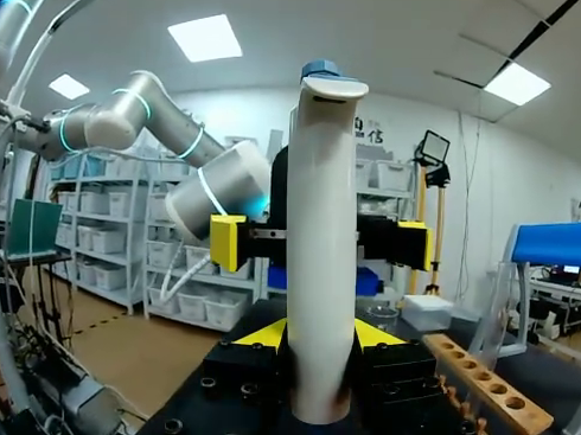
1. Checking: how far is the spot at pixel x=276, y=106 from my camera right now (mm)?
2596 mm.
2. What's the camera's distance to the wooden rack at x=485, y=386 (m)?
0.138 m.
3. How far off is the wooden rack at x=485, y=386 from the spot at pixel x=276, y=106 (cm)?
284.8 cm.
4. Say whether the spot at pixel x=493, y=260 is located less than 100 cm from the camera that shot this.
No.
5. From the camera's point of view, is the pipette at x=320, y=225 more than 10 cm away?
No.
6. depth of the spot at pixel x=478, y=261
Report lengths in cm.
217.6 cm.
